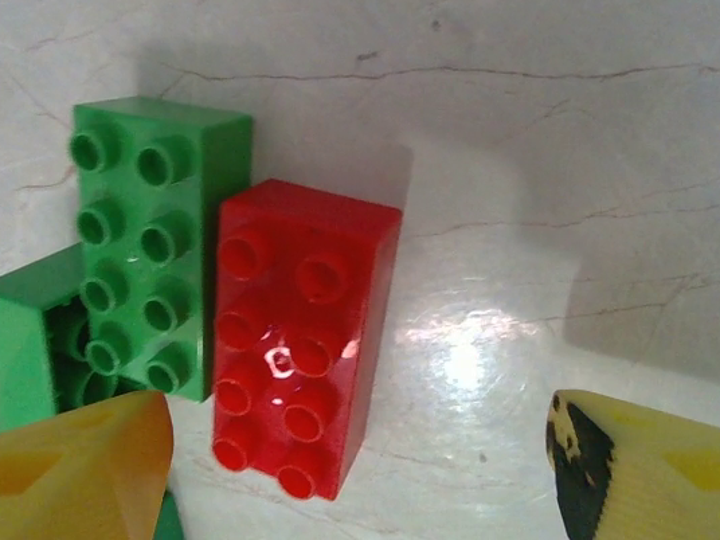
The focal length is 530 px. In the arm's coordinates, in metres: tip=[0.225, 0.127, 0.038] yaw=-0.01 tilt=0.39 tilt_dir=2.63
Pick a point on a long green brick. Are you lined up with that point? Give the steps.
Long green brick: at (155, 245)
Where the gripper would land: (399, 343)
Offset right in the picture ≈ -0.046 m
Offset up in the picture ≈ 0.025 m
Picture right, in the arm's axes = (cos(yaw), sin(yaw)) = (cos(-0.01), sin(-0.01)) = (1.000, -0.010)
Picture up, in the arm's axes = (-sin(yaw), cos(yaw)) = (0.010, 1.000)
Move = offset right × picture right + offset up × picture up = -0.046 × (1.000, -0.010) + 0.025 × (0.010, 1.000) = (-0.046, 0.025) m
Goal = tip + move = (0.225, 0.127) + (-0.046, 0.025) = (0.179, 0.152) m
Distance to move = √((-0.046)² + 0.025²) = 0.052 m
Lined up (within 0.02 m)? 0.052 ≥ 0.02, so no
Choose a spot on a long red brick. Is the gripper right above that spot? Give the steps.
Long red brick: at (296, 339)
Where the gripper would land: (399, 343)
Offset right in the picture ≈ -0.015 m
Offset up in the picture ≈ 0.009 m
Picture right, in the arm's axes = (cos(yaw), sin(yaw)) = (cos(-0.01), sin(-0.01)) = (1.000, -0.010)
Picture up, in the arm's axes = (-sin(yaw), cos(yaw)) = (0.010, 1.000)
Move = offset right × picture right + offset up × picture up = -0.015 × (1.000, -0.010) + 0.009 × (0.010, 1.000) = (-0.015, 0.009) m
Goal = tip + move = (0.225, 0.127) + (-0.015, 0.009) = (0.210, 0.136) m
Distance to move = √((-0.015)² + 0.009²) = 0.017 m
Lined up (within 0.02 m)? 0.017 < 0.02, so yes
